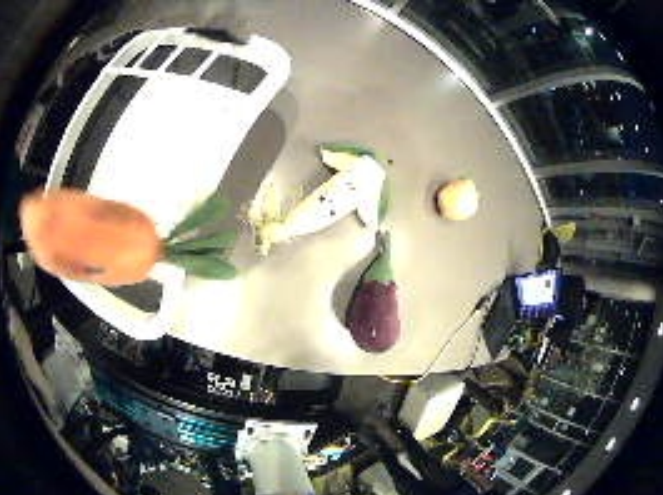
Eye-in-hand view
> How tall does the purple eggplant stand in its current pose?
8.5 cm.
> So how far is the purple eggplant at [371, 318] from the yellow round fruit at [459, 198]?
29.8 cm.
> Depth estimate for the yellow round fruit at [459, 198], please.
34.2 cm.
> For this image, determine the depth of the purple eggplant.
27.7 cm.
